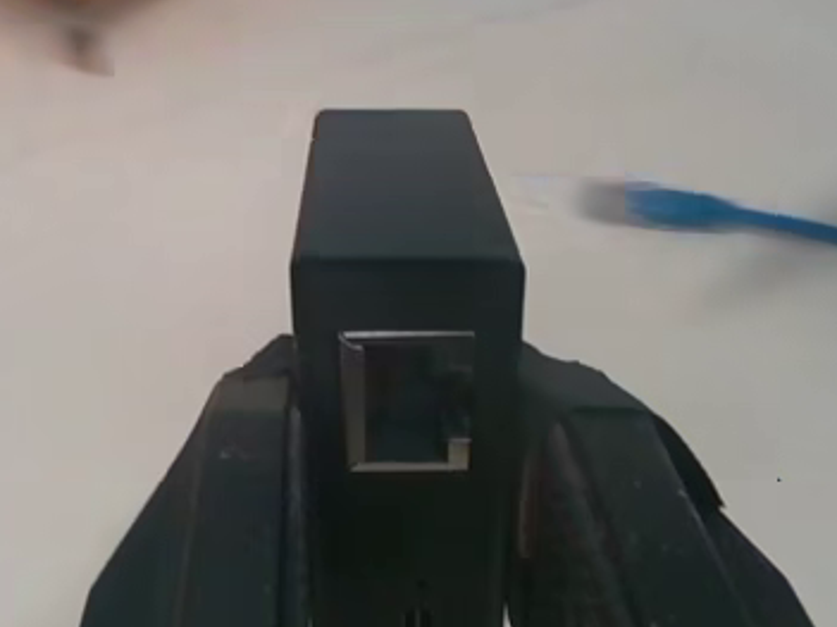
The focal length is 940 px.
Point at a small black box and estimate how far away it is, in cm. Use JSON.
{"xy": [406, 261], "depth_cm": 7.6}
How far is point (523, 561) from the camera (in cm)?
8.1
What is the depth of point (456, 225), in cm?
8.3
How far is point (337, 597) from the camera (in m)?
0.09
